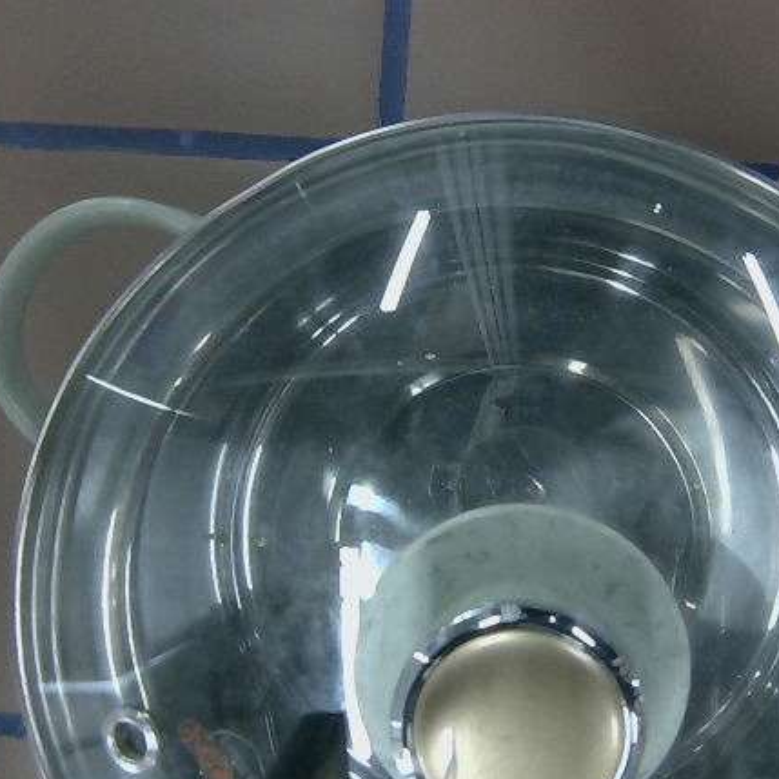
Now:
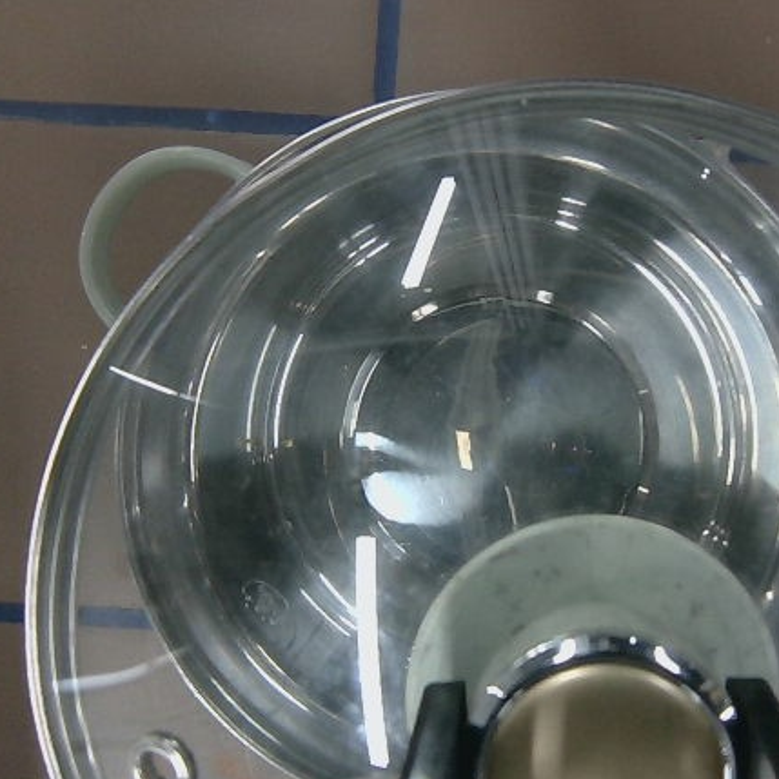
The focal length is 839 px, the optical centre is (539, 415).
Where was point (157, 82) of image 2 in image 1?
[120, 99]
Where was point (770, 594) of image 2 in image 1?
out of view
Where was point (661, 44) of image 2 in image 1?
[722, 55]
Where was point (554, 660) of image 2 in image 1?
moved
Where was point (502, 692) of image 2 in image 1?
moved
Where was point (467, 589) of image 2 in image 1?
moved
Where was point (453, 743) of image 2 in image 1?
on the gripper
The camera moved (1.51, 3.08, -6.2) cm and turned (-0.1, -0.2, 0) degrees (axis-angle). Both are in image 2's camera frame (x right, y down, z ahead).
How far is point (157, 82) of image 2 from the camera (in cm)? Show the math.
In image 1: (120, 99)
Lens distortion: small
Without the rotation = (120, 99) rotated by (0.1, 0.2, 0) degrees = (123, 98)
Parallax in x = 123 - 157 = -34 px
Pixels from centre = 123 - 539 = -416 px
Depth = (focal length * move right - pixels from centre * move ahead) / parallax = (839 * 1.51 - (-416) * (-6.2)) / (-34) = (1266.89 - 2579.2) / (-34) = -1312.31 / (-34) = 38.6 cm
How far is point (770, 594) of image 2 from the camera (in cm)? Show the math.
In image 1: out of view, so can't triangulate
Depth ≈ 26.3 cm
